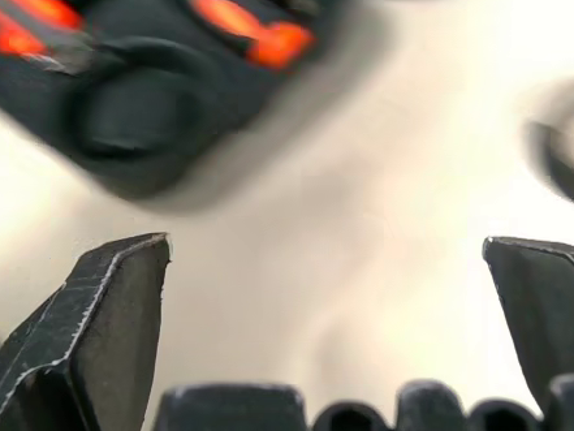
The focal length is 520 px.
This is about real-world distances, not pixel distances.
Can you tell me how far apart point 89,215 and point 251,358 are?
0.084 metres

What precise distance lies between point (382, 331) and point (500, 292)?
7.5 cm

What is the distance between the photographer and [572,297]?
0.244ft

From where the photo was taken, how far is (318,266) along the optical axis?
0.183m

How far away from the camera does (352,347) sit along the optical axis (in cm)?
16.9

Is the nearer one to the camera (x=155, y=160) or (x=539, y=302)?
(x=539, y=302)

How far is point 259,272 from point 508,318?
0.101m

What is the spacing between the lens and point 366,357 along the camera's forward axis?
16.7 cm

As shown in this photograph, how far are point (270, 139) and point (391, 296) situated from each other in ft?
0.256

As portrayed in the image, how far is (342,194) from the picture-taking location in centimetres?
19.5

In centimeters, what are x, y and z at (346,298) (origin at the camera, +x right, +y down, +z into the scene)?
(2.1, 2.9, 17.7)

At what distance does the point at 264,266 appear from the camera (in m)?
0.184

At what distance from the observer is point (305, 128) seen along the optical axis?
0.684ft

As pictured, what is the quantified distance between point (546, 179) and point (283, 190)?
0.321 feet

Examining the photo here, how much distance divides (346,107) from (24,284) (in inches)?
5.53

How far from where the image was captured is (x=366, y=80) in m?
0.215

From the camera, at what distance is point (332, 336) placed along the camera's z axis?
171 mm

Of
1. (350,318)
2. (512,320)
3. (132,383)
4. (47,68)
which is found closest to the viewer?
(132,383)

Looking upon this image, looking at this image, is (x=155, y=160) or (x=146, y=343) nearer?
(x=146, y=343)

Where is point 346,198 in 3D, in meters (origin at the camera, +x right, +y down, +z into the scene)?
(0.023, -0.006, 0.194)

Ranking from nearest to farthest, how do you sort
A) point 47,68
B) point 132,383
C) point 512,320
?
point 132,383
point 512,320
point 47,68

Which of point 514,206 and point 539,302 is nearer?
point 539,302

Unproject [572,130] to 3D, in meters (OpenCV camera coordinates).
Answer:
(0.108, -0.032, 0.193)
